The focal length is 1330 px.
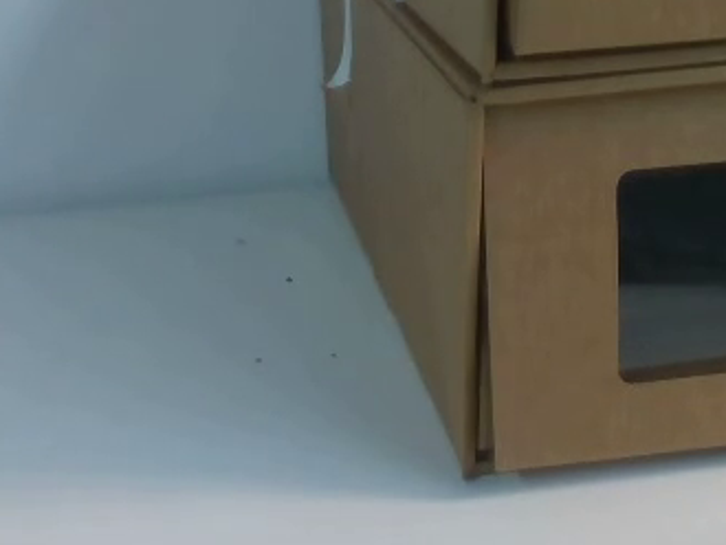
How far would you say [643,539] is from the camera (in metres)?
0.453

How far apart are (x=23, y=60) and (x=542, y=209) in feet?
1.335

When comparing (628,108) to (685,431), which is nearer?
(628,108)

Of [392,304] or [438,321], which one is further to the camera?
[392,304]

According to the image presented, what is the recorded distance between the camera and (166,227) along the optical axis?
2.464 feet

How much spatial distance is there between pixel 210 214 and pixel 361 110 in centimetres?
14.3

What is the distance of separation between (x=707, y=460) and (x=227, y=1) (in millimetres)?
402

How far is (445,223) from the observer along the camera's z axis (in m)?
0.489

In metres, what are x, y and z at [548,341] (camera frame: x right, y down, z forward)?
(0.065, 0.024, 0.469)

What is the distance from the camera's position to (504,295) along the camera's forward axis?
0.460 metres

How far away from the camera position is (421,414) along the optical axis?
21.22 inches

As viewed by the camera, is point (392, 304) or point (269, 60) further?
point (269, 60)

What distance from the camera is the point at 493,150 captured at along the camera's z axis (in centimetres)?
44.4

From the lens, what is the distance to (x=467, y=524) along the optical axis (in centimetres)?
46.6

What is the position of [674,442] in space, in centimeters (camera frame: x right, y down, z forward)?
(11.4, 6.2, 49.1)

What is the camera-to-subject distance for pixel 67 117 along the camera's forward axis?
30.46 inches

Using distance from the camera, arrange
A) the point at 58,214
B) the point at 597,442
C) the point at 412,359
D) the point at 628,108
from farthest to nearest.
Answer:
the point at 58,214 > the point at 412,359 > the point at 597,442 > the point at 628,108

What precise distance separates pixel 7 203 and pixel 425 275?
344mm

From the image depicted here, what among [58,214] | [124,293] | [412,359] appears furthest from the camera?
[58,214]

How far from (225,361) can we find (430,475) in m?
0.133

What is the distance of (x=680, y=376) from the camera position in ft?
1.581

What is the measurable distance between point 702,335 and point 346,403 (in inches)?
5.83

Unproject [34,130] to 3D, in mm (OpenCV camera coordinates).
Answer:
(-189, -82, 773)
